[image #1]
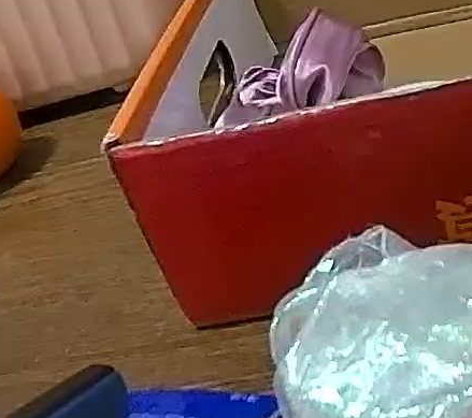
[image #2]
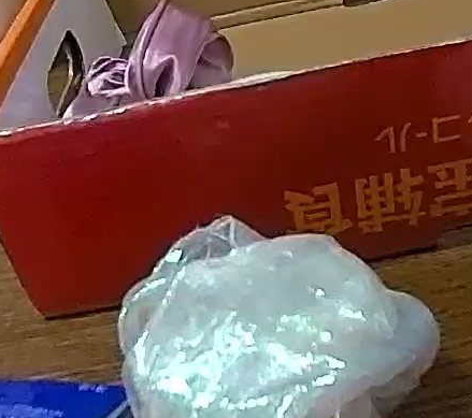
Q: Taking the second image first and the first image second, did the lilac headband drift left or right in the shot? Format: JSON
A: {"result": "right"}
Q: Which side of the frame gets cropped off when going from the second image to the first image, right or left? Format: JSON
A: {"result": "right"}
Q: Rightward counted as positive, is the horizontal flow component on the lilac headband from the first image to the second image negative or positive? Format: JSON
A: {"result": "negative"}
